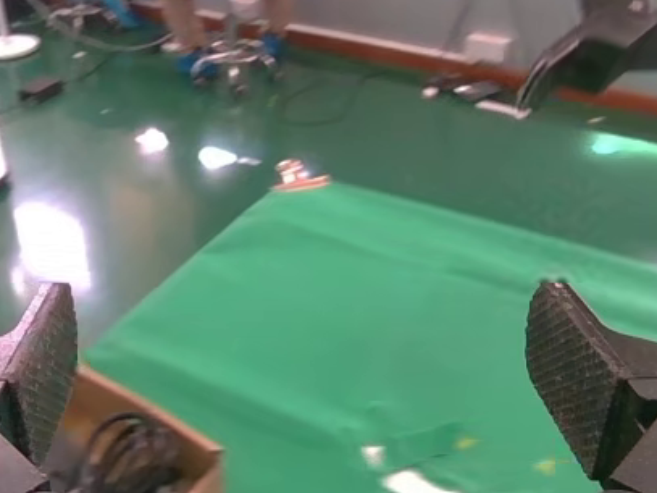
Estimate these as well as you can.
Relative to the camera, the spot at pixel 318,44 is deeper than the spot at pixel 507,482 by 3.1 meters.
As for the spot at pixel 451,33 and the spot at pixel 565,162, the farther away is the spot at pixel 451,33.
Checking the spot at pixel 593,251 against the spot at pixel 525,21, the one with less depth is the spot at pixel 593,251.
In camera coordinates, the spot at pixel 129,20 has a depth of 4.0 meters.
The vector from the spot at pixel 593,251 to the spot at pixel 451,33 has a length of 2.7 meters.
